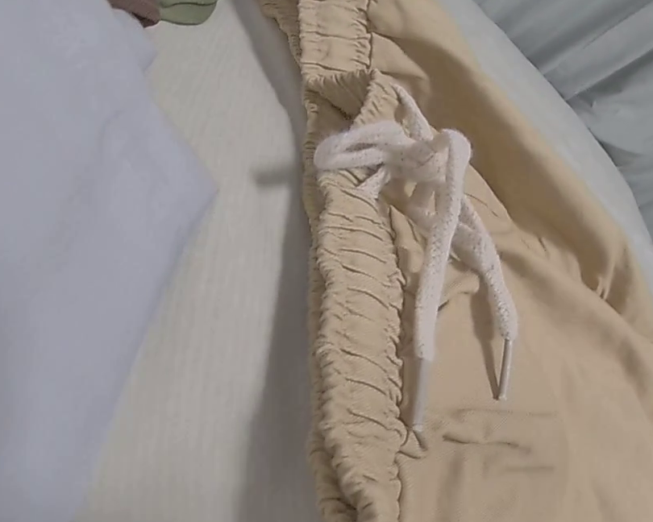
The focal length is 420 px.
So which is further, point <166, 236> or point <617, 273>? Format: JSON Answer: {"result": "point <617, 273>"}
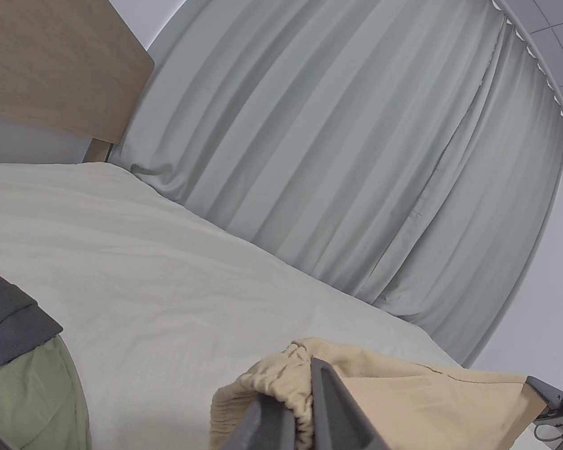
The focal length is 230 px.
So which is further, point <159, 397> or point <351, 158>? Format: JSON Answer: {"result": "point <351, 158>"}
